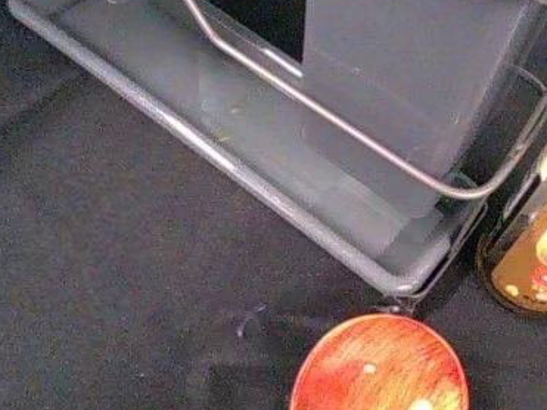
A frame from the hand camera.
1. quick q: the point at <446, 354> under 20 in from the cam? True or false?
True.
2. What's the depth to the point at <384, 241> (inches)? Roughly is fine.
Approx. 9 in.
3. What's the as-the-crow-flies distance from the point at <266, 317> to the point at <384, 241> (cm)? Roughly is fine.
Approx. 6 cm.
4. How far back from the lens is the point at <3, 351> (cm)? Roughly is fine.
Approx. 22 cm.
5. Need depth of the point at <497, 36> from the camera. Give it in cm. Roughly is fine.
Approx. 13 cm.
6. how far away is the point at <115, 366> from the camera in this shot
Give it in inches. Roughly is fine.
Approx. 9 in.
